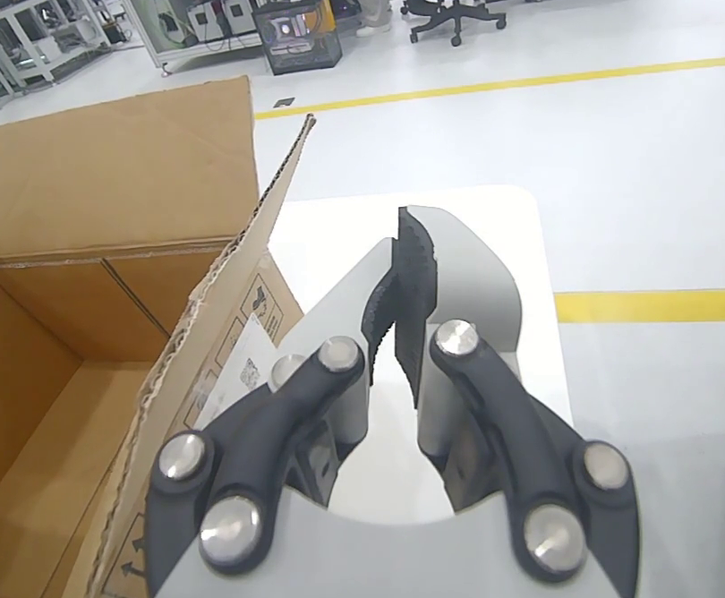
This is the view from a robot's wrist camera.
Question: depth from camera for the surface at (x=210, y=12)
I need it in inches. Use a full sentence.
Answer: The surface at (x=210, y=12) lies at roughly 121.6 in from the camera.

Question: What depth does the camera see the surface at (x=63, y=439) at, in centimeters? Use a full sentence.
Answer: The depth of the surface at (x=63, y=439) is 45.4 cm.

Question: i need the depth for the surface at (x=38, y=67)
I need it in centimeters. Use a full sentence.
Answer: The surface at (x=38, y=67) sits 387.4 cm from the camera.

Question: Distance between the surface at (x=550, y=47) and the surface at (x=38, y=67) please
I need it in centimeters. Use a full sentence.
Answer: A straight line from the surface at (x=550, y=47) to the surface at (x=38, y=67) would be 449.5 cm long.

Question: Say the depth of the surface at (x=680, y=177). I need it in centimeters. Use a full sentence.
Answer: The surface at (x=680, y=177) has a depth from the camera of 136.0 cm.

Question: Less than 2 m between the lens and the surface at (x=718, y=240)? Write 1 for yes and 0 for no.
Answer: 1

